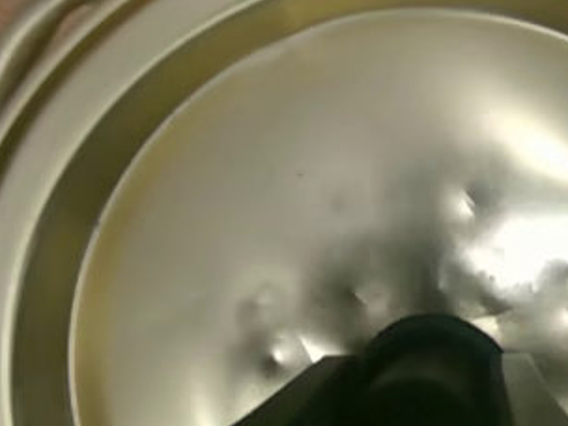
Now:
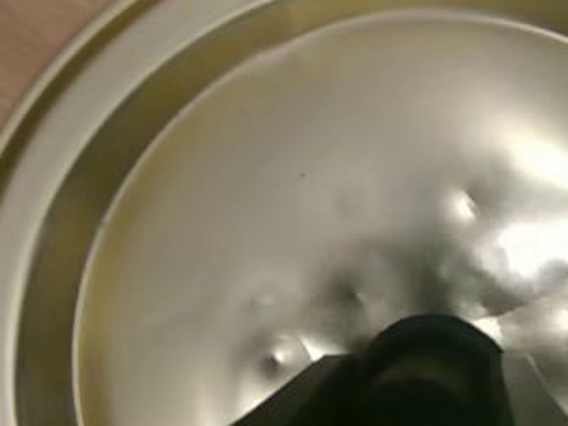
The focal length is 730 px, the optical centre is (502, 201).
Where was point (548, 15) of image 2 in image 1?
moved
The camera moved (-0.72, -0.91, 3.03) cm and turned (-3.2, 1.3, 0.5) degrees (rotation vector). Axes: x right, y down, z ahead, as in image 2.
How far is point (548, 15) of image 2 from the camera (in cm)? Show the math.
In image 1: it moved, so can't triangulate
Depth ≈ 12.9 cm
